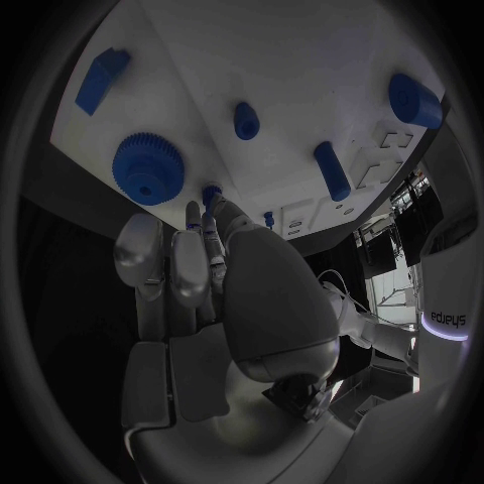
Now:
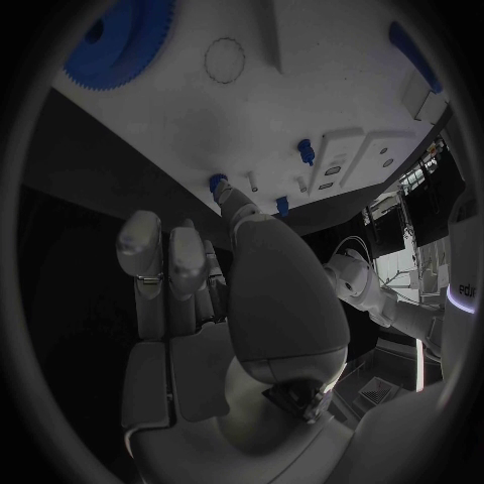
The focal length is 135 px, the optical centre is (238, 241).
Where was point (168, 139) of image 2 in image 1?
[182, 217]
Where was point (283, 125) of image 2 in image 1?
[251, 208]
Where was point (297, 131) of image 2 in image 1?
[261, 209]
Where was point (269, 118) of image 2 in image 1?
[241, 207]
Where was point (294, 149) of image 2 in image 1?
[262, 217]
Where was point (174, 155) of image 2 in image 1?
[185, 223]
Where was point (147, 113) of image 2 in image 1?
[170, 207]
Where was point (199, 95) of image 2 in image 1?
[199, 202]
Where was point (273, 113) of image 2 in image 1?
[243, 205]
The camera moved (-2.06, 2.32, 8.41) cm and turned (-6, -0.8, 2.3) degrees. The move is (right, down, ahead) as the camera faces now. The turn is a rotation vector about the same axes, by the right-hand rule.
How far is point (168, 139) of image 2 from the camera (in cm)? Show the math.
Same point in image 1: (182, 217)
Lens distortion: too large to triangulate
Depth by eye ≈ 8.6 cm
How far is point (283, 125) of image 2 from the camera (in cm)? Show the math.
Same point in image 1: (251, 208)
Lens distortion: too large to triangulate
Depth by eye ≈ 9.6 cm
